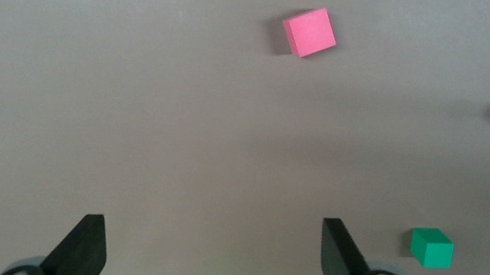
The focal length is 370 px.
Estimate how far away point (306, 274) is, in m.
0.708
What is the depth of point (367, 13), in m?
0.614
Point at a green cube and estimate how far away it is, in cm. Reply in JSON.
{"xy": [431, 247], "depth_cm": 64.7}
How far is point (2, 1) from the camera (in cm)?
59.5
